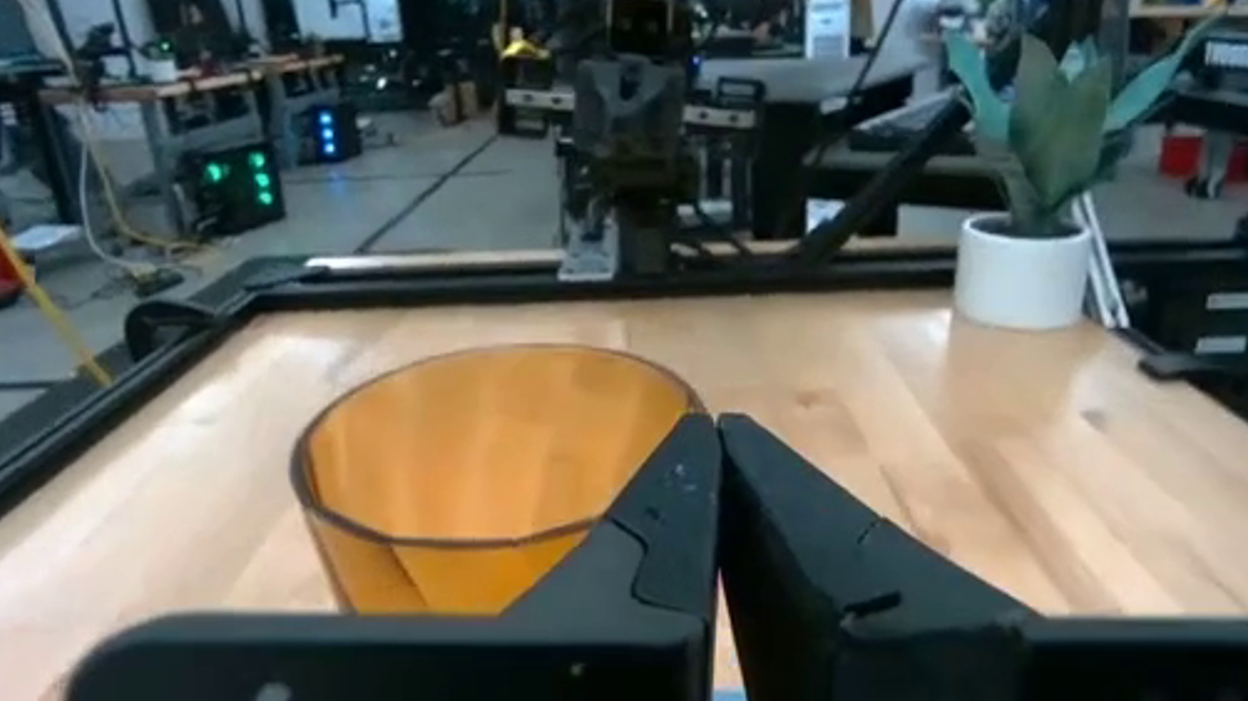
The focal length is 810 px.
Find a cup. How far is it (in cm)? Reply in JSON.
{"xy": [486, 448], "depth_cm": 22.0}
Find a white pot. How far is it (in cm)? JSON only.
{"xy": [1025, 244], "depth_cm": 62.0}
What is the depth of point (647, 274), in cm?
75.2
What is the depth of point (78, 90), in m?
3.590
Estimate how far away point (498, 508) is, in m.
0.222
